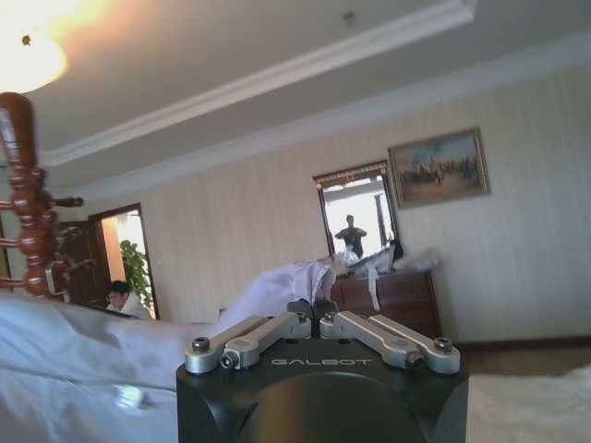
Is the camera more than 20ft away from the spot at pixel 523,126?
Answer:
No
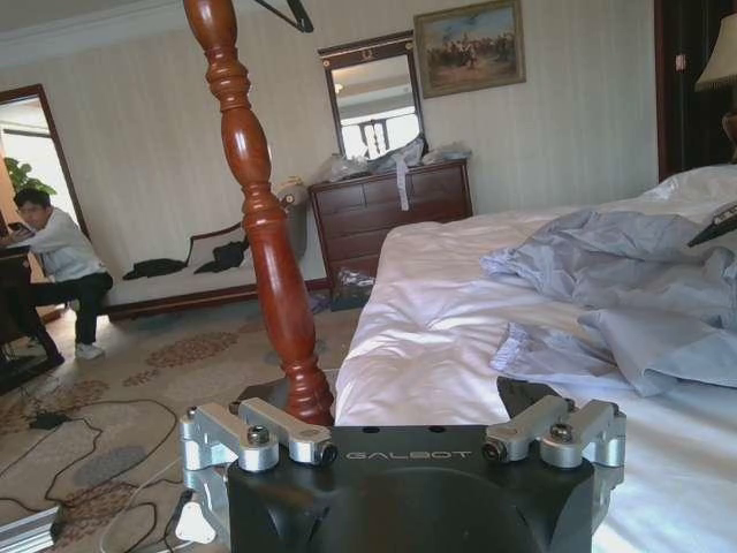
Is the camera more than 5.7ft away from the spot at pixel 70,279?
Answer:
Yes
